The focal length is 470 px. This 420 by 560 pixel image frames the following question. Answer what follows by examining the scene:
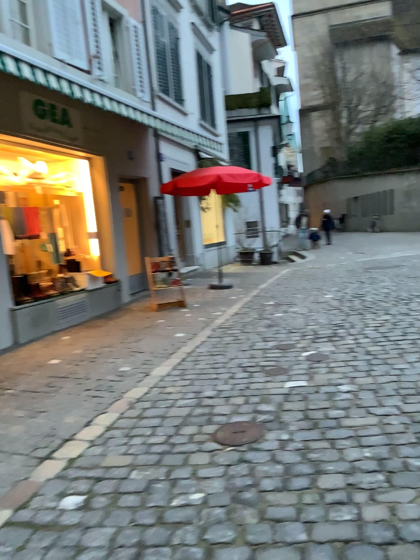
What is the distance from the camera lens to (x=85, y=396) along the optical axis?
3.59 meters

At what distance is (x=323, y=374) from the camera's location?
3.56 meters

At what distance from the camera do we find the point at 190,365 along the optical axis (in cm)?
412

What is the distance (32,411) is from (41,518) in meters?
1.30

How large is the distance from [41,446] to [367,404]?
6.67 ft

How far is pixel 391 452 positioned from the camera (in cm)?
233

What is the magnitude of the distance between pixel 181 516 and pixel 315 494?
598mm

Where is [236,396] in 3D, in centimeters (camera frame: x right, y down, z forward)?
(20, 88, 334)

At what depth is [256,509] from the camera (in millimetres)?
2021

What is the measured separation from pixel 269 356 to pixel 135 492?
2.11m

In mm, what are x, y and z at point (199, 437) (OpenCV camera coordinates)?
(-59, 975, 2773)

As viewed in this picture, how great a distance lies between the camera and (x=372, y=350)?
397 centimetres

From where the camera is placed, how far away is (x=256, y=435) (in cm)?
270

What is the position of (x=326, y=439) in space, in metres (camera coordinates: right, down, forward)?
(0.64, 0.91, 2.54)

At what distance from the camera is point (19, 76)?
141 inches

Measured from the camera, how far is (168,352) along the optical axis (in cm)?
454

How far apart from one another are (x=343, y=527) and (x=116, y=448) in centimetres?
142
